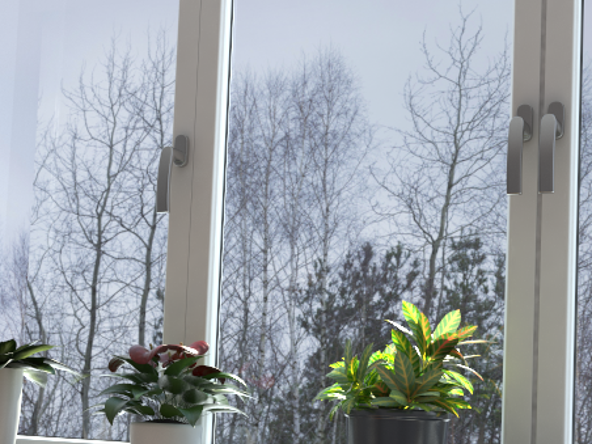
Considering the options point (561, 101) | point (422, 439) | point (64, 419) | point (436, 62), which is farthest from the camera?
point (64, 419)

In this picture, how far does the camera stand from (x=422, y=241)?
2.39m

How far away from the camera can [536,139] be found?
2295mm

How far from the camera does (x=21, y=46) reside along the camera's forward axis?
291 centimetres

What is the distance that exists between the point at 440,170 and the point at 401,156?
0.09 metres

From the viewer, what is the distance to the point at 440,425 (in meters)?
2.11

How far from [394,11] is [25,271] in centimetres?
106

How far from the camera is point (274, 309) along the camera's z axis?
8.20 feet

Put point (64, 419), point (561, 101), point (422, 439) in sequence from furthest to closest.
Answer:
point (64, 419), point (561, 101), point (422, 439)

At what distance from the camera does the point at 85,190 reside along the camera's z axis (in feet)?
9.04

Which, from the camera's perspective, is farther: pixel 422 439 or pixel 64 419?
pixel 64 419

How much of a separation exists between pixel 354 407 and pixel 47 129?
116 cm

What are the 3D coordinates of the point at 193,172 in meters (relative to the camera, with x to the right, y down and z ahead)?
(-0.23, -0.11, 2.59)

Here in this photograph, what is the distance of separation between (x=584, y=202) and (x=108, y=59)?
3.84ft

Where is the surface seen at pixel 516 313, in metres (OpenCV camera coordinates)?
(0.42, 0.18, 2.25)

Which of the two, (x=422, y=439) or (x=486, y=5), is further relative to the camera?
(x=486, y=5)

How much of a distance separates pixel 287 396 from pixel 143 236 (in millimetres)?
520

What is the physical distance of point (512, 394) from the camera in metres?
2.22

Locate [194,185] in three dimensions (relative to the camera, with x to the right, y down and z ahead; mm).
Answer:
(-226, -81, 2587)

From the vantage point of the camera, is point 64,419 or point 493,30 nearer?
point 493,30

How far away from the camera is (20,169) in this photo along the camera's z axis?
285cm

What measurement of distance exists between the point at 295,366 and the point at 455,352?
1.42 feet

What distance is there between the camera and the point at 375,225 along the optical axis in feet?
8.00
